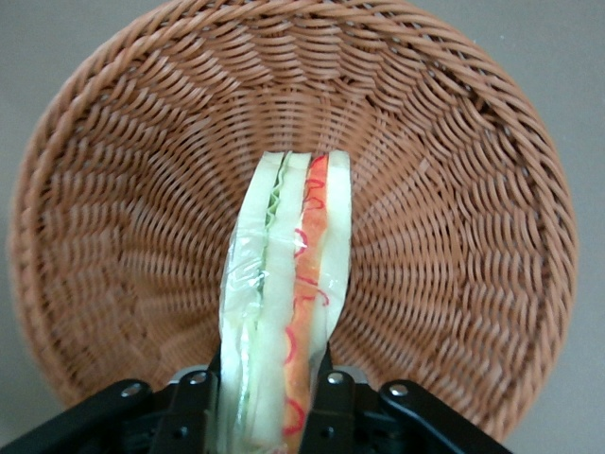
(1) Locate a sandwich and estimate the distance from the camera (centimeters).
Solution: 287,274, 14.8 cm
